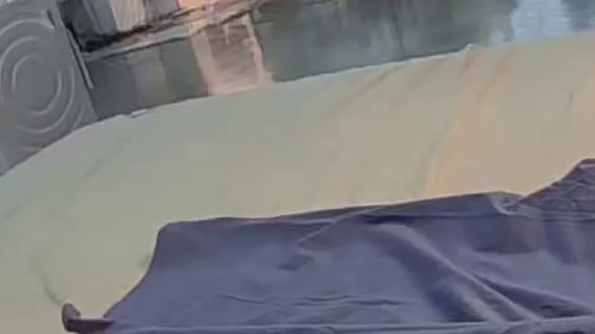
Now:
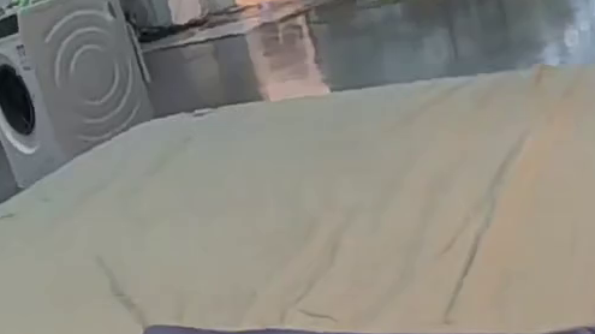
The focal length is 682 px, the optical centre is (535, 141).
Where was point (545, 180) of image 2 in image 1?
[473, 157]
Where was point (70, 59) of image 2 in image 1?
[11, 70]
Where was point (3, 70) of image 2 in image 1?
out of view
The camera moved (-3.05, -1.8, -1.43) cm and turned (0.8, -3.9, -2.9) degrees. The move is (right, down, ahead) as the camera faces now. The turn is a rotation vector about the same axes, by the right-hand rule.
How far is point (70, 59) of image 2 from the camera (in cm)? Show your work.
Match in image 1: (11, 70)
Lens distortion: too large to triangulate
Depth by eye ≈ 243.5 cm
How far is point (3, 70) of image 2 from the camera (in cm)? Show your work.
Match in image 1: out of view, so can't triangulate
Depth by eye ≈ 237.6 cm
